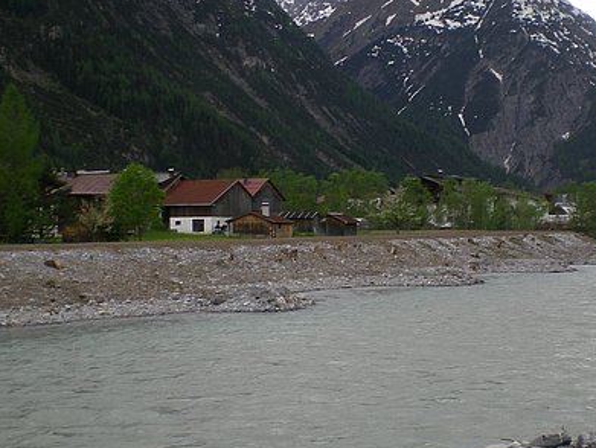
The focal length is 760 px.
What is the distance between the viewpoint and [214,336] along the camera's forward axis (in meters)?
26.8

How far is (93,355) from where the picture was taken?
75.8ft

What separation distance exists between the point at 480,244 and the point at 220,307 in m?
40.8

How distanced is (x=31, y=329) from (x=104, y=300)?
6.69 meters

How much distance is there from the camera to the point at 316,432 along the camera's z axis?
1311 cm

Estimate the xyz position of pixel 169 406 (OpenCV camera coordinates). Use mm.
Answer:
(-2586, 3745, 15821)

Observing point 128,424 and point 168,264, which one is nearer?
point 128,424

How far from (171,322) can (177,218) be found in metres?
49.8

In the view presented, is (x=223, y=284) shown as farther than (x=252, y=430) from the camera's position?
Yes

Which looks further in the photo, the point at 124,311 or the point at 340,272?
the point at 340,272

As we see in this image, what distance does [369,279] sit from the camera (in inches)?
1928

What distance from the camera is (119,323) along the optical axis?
1225 inches

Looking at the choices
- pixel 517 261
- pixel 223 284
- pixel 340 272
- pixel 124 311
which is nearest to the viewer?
pixel 124 311

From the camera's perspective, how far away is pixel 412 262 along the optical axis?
2263 inches

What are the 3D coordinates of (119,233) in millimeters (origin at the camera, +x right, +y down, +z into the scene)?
(-12584, 763, 56137)

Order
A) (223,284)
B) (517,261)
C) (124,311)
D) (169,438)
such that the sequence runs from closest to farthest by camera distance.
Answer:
(169,438) → (124,311) → (223,284) → (517,261)

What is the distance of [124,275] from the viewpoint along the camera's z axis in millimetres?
40705

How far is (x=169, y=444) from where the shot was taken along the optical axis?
12.8 meters

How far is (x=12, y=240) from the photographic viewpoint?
49.8 m

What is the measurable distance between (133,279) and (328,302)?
10.4 m

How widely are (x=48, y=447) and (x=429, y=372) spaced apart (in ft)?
30.0

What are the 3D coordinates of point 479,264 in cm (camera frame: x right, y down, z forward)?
(1531, 341, 6237)

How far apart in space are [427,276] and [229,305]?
19.6m
